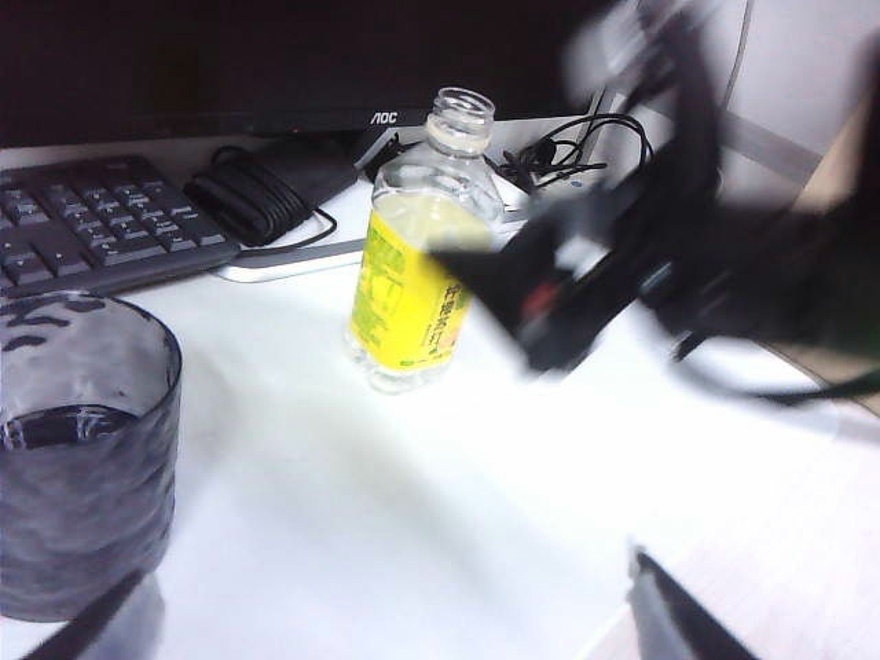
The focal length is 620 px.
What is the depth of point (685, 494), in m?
0.371
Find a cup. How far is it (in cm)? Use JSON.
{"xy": [90, 365], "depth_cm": 23.6}
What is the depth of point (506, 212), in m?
0.595
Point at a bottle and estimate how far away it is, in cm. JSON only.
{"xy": [435, 195], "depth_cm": 30.8}
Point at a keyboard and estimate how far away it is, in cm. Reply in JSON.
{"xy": [102, 226], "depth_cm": 37.1}
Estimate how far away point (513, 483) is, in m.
0.340
